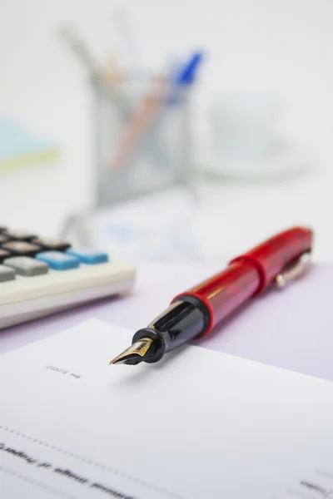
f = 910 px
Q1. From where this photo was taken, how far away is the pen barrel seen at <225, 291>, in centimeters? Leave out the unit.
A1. 37.2

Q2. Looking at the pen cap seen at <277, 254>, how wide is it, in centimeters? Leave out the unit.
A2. 1.5

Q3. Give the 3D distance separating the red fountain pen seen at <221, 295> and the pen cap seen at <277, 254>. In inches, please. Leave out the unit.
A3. 2.3

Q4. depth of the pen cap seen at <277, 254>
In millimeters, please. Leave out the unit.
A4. 418

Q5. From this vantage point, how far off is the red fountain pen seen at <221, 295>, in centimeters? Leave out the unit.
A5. 36.9

